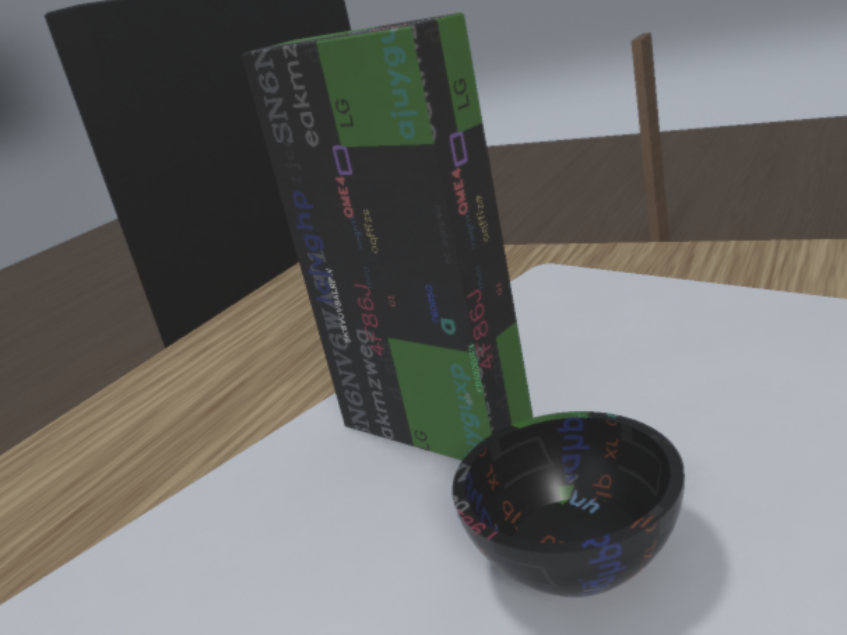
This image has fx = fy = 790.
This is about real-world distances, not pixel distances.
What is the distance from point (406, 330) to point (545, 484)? about 9 cm
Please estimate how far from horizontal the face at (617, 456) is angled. about 68°
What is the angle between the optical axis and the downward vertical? about 67°
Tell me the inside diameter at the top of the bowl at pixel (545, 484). about 7 cm
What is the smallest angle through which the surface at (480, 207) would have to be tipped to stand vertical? about 0°
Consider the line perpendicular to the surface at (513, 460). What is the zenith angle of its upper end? about 72°
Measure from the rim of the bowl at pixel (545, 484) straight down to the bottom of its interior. about 3 cm
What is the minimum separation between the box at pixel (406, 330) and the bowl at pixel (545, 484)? about 2 cm
